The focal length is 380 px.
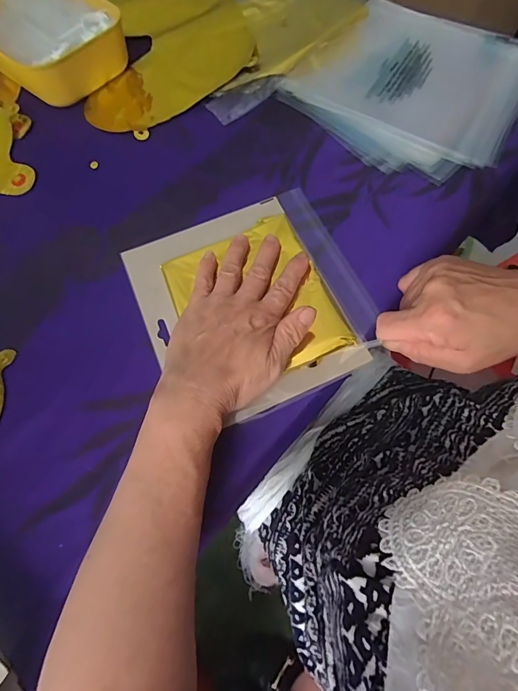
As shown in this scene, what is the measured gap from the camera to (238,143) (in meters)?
0.399

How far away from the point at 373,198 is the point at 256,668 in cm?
101.2

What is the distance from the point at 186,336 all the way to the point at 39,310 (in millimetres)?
154

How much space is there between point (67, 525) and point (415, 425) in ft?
0.994

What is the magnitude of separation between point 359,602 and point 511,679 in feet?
0.258

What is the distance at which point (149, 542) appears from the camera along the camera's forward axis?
22.7cm

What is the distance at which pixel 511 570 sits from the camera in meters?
0.173

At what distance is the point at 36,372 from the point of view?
32.9 cm

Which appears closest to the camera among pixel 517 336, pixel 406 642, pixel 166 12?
pixel 406 642

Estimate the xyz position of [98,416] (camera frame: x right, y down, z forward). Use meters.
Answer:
(-0.133, 0.058, 0.321)

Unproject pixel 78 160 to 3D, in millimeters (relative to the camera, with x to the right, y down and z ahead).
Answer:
(-201, -206, 408)

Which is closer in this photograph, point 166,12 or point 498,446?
point 498,446

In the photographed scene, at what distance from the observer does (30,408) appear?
31.8cm

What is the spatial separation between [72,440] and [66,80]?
1.243ft

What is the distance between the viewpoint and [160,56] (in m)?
0.451

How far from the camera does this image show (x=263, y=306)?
31.2 cm

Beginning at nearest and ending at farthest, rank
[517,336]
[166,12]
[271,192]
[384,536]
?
[384,536] → [517,336] → [271,192] → [166,12]

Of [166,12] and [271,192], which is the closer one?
[271,192]

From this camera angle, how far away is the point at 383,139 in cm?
38.8

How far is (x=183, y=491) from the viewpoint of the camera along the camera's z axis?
0.794ft

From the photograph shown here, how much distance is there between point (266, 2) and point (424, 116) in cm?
26.8

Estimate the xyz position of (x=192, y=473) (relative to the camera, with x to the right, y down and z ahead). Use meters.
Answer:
(-0.042, 0.080, 0.248)
